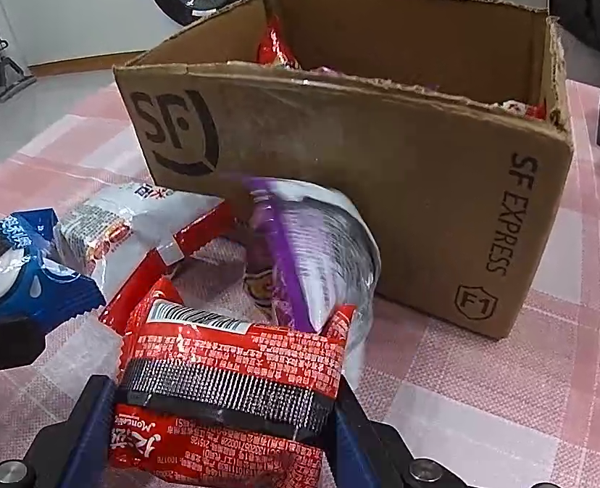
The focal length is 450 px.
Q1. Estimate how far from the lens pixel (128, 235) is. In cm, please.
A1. Depth: 20.5 cm.

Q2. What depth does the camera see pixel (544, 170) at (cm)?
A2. 13.0 cm.

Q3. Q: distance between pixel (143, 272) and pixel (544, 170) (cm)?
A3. Best guess: 18.2 cm.

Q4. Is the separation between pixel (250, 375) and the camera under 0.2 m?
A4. Yes.

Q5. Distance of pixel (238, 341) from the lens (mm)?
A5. Roughly 107 mm.

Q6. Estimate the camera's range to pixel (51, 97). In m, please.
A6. 2.096 m, roughly.

